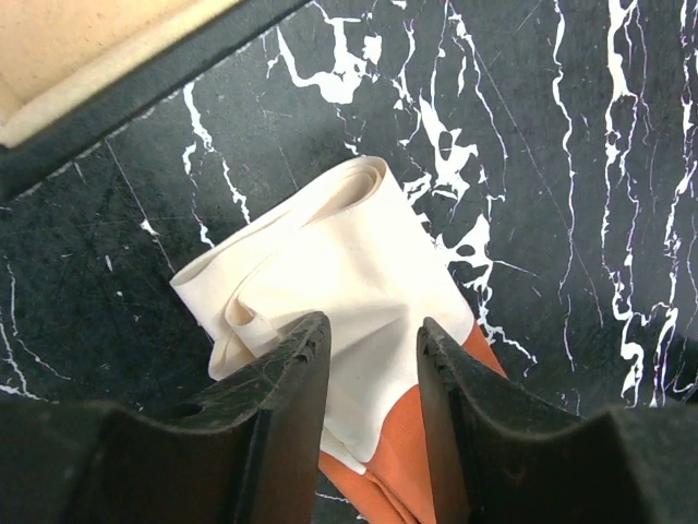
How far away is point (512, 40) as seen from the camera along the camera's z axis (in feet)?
0.527

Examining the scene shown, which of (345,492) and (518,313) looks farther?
(518,313)

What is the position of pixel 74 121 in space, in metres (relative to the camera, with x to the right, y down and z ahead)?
(-0.037, -0.019, 0.066)

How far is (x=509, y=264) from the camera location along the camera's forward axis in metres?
0.197

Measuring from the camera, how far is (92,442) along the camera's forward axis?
0.108ft

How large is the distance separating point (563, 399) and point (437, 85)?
195 mm

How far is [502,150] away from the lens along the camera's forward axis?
0.571ft

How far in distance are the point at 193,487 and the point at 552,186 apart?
7.37 inches

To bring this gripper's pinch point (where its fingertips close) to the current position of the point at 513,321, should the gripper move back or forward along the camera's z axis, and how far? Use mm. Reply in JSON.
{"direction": "forward", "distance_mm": 62}

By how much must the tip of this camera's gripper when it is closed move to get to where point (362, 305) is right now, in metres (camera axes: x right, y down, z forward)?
(-0.003, -0.005, 0.004)

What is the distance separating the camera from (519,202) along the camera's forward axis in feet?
0.618

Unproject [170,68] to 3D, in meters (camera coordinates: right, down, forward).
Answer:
(-0.025, -0.028, 0.069)

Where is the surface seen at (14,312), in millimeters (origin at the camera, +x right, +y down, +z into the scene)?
(-77, 12, 112)

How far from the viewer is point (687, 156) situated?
247 millimetres

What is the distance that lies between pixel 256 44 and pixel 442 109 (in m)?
0.064

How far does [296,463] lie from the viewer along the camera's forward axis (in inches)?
3.46

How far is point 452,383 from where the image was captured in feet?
0.285

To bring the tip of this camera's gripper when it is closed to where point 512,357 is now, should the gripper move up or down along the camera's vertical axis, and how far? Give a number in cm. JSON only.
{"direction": "down", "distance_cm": 2.6}

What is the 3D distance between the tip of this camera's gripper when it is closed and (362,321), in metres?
0.006

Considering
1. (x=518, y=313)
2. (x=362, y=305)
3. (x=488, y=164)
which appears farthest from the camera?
(x=518, y=313)

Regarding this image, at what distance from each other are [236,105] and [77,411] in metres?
0.102

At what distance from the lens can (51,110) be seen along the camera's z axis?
64 mm

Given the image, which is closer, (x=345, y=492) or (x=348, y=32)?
(x=348, y=32)

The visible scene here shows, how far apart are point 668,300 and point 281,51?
29.0 cm

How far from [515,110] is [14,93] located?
150 mm

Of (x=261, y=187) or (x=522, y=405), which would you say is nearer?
(x=522, y=405)

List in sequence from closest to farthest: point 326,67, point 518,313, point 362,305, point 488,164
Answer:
point 326,67 < point 362,305 < point 488,164 < point 518,313
